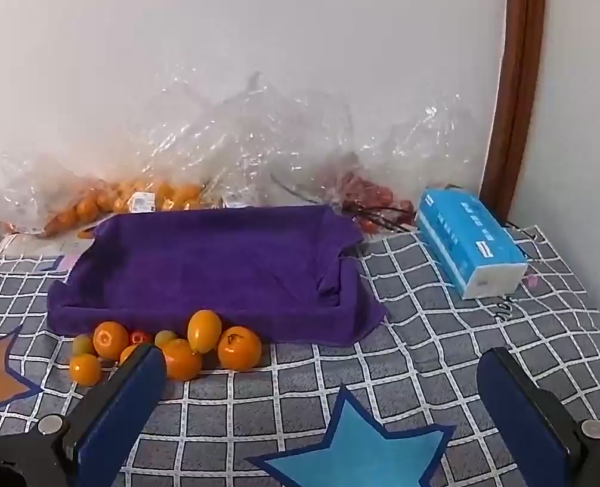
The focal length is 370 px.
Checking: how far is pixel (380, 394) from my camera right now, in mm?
304 mm.
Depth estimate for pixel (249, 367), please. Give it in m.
0.329 m.
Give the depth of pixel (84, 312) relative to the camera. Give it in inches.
13.7 in.
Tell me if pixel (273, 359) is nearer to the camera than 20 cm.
No.
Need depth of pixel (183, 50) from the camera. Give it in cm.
52.4 cm.
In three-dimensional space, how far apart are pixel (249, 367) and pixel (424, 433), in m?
0.169 m.
